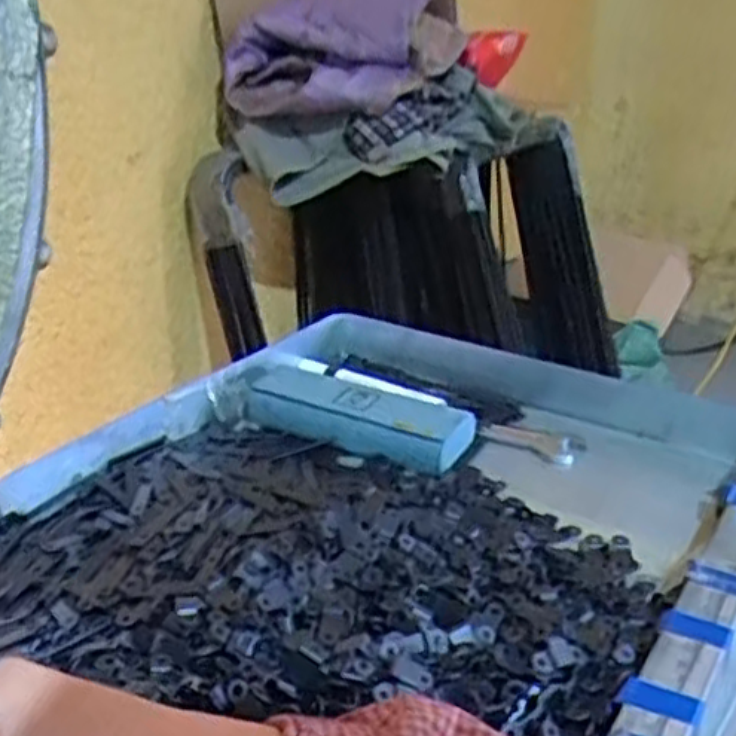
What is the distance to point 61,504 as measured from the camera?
1.903 feet

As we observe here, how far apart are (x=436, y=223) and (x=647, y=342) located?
54.5cm

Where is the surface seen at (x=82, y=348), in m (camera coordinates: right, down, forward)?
(-0.468, -0.032, 1.527)

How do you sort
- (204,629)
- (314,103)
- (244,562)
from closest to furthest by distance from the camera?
(204,629) → (244,562) → (314,103)

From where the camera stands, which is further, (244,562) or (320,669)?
(244,562)

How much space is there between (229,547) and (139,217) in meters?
1.097

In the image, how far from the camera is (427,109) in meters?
1.434

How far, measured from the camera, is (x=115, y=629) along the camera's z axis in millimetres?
462

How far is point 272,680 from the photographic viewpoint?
0.418 meters

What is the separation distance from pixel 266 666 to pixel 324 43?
1196mm

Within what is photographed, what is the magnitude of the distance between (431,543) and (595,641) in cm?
10.6

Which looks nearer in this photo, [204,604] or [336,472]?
[204,604]

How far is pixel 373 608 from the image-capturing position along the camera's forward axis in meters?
0.464

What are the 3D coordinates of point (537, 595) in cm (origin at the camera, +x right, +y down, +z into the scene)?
(8.9, 12.0, 49.3)

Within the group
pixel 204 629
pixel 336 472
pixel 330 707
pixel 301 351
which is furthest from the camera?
pixel 301 351

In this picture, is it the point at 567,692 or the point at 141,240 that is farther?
the point at 141,240

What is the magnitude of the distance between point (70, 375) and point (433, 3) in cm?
81.7

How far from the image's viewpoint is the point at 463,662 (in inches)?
17.26

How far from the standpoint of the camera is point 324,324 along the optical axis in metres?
0.790

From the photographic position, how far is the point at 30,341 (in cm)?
148.8

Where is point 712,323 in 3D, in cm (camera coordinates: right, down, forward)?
(94.8, -12.1, 264.0)

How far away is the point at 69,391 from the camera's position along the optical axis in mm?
1515
